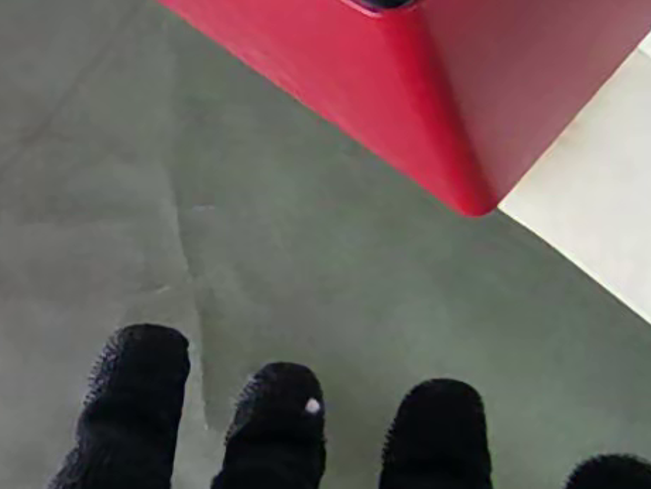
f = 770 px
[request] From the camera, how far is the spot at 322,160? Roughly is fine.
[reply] roughly 669 millimeters
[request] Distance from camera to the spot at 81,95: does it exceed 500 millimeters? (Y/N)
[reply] Y
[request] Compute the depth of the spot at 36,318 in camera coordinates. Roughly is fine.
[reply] roughly 688 millimeters
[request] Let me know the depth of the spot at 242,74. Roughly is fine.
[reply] roughly 699 millimeters
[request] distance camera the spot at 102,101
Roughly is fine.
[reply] roughly 720 millimeters
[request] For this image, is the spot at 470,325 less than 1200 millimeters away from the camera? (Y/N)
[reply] Y
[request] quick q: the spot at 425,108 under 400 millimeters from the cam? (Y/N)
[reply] Y
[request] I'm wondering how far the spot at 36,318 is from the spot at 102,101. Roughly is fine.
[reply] roughly 215 millimeters
